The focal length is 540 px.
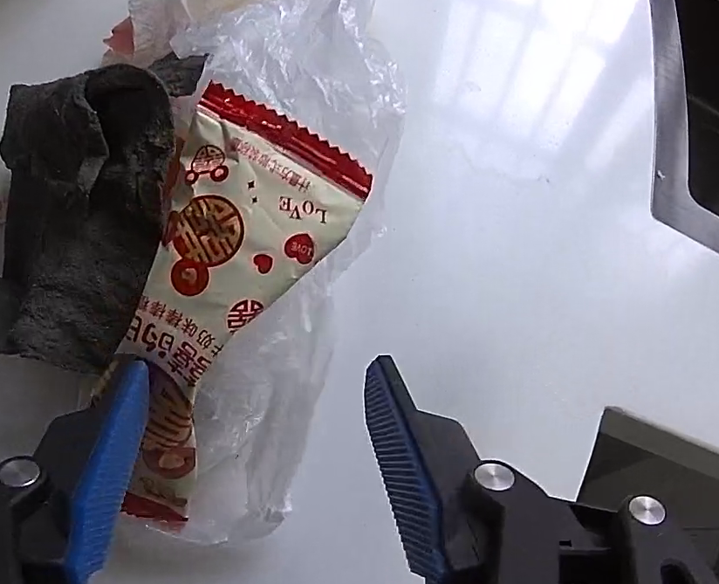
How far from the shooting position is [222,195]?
113 mm

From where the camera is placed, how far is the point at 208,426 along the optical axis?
138mm

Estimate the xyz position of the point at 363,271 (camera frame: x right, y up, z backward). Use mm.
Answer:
(2, 8, -212)

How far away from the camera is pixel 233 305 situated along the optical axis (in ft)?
0.38

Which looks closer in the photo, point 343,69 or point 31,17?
point 343,69

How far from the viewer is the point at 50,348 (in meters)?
0.13

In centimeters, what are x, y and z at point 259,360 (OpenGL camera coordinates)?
(-2.5, -1.8, -13.6)

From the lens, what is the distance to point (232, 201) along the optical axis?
0.372 feet

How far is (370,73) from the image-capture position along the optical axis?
5.23 inches

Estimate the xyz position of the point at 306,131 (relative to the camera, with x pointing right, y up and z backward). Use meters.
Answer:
(-0.012, 0.037, -0.121)

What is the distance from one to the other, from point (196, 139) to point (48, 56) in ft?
0.70

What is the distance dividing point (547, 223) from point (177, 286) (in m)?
0.17

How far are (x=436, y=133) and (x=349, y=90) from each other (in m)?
0.12

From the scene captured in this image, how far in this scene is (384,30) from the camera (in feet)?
0.86

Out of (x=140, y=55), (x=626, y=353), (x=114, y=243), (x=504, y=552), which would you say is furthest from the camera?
(x=626, y=353)

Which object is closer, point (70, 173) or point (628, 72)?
point (70, 173)

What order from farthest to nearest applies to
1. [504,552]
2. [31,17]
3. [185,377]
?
[31,17]
[185,377]
[504,552]

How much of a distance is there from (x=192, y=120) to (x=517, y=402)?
15.4 cm

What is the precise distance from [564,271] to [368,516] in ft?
0.41

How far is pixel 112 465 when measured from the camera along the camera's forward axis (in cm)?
8.5

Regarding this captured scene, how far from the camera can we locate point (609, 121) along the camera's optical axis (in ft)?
0.83

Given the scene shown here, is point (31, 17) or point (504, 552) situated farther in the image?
point (31, 17)

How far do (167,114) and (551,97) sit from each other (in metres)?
0.20
